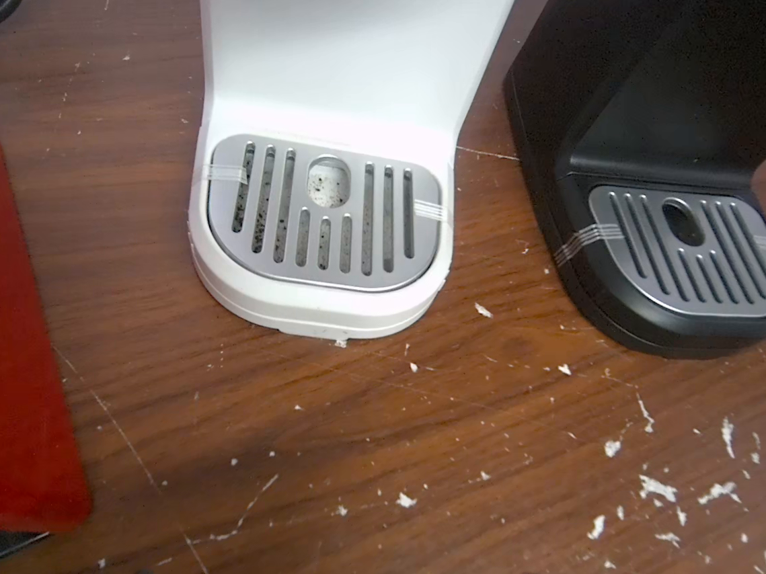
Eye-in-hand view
What's the depth to the black machine at column 732, row 64? Answer in cm. Roughly is fine. approximately 19 cm
pointing at the black machine at column 732, row 64: required horizontal and vertical move
Answer in cm. Roughly is fine. right: 17 cm and up: 9 cm
